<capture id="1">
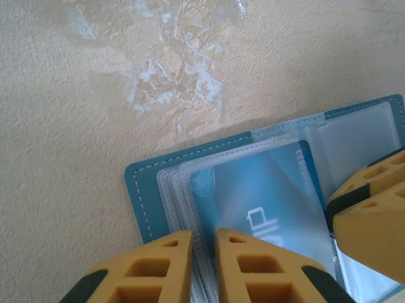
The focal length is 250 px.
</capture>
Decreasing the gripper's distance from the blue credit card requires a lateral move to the right.
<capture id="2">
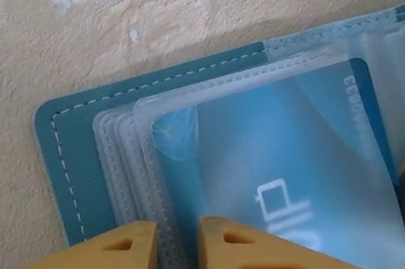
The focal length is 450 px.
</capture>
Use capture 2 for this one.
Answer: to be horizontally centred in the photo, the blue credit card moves left.
